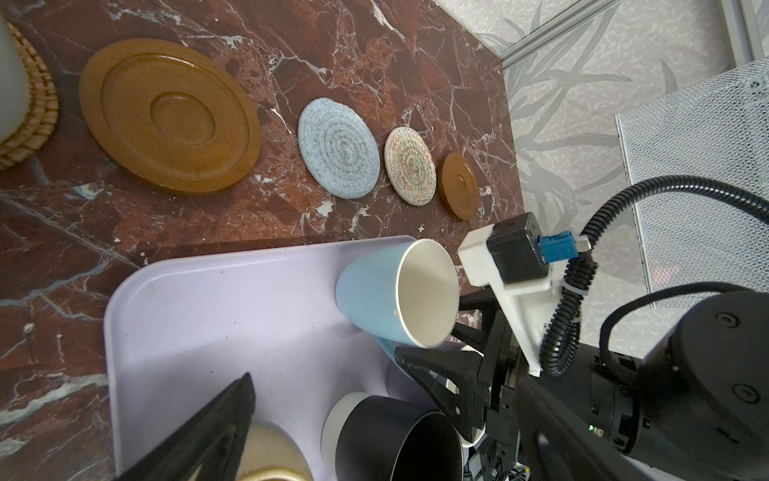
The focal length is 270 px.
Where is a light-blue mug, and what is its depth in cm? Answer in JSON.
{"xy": [365, 292], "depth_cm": 23.0}
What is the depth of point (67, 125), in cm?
17.1
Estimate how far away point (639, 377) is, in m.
0.150
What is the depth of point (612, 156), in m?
0.601
